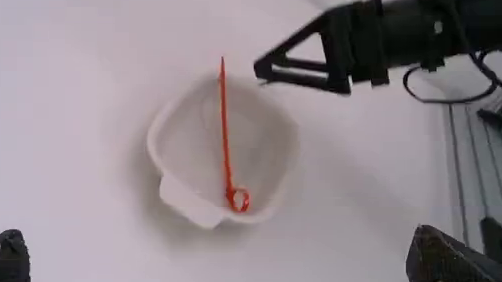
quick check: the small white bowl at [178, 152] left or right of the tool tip The answer is left.
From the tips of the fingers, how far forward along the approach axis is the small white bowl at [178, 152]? I'd say 27.7 centimetres.
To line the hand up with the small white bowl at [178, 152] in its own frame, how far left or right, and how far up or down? It's 4.2 centimetres left and 15.1 centimetres down in the gripper's frame.
